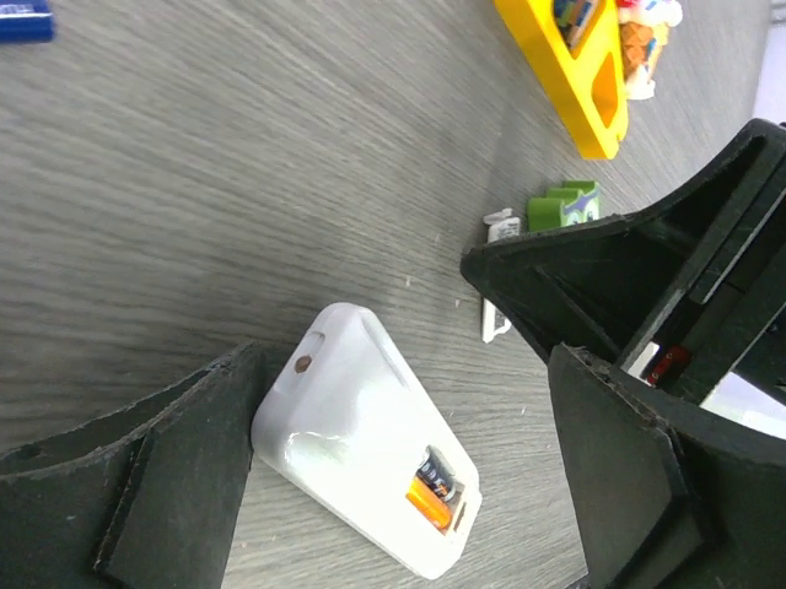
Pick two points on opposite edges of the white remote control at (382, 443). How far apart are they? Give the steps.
Real span ≈ 4.6 cm
Opposite edges: (333, 511), (423, 389)
Span in pixels = √((423 − 333)² + (511 − 389)²) = 152 px
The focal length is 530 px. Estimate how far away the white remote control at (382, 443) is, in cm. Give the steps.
Depth = focal length × real span / span in pixels = 530 × 4.6 / 152 = 16.0 cm
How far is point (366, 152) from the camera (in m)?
0.176
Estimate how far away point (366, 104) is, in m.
0.173
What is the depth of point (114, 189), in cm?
11.8
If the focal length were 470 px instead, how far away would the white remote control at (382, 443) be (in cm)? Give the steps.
Depth = focal length × real span / span in pixels = 470 × 4.6 / 152 = 14.2 cm
